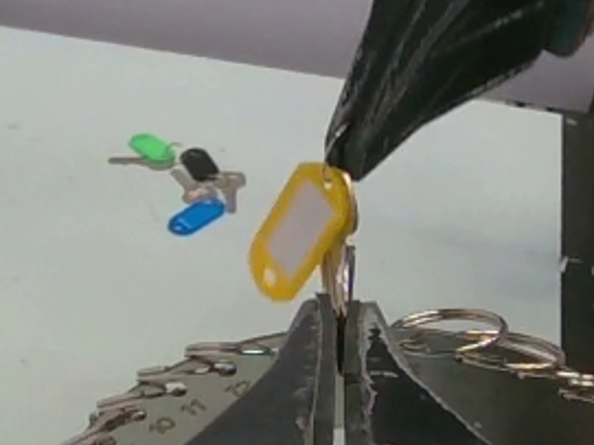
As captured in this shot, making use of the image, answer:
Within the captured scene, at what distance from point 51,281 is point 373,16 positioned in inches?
16.55

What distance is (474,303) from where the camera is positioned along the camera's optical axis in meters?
0.587

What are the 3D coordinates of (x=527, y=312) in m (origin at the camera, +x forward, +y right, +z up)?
(0.584, 0.159, -0.062)

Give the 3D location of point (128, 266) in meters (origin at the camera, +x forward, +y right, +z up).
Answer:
(0.607, -0.117, -0.030)

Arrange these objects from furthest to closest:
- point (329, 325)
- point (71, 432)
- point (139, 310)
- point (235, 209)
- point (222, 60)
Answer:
point (222, 60) → point (235, 209) → point (139, 310) → point (71, 432) → point (329, 325)

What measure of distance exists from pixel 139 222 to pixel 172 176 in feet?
0.207

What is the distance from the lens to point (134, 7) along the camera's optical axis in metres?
0.927

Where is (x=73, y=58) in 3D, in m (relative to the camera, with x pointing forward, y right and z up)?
(0.843, -0.216, 0.160)

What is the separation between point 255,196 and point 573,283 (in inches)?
9.87

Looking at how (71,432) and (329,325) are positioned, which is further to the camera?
(71,432)

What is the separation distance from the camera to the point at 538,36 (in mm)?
251

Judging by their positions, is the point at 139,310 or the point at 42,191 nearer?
the point at 139,310

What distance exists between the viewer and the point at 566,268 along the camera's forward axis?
24.75 inches

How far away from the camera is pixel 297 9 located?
2.882 ft

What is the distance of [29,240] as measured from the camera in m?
0.625

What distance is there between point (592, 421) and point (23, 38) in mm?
812

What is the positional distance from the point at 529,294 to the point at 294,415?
533 millimetres

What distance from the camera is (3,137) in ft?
2.390

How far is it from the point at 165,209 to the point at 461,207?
0.758 ft

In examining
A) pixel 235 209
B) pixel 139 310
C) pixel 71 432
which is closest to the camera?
pixel 71 432

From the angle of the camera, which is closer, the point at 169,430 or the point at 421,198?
the point at 169,430

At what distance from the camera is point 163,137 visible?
73.9cm

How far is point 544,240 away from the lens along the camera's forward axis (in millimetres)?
648
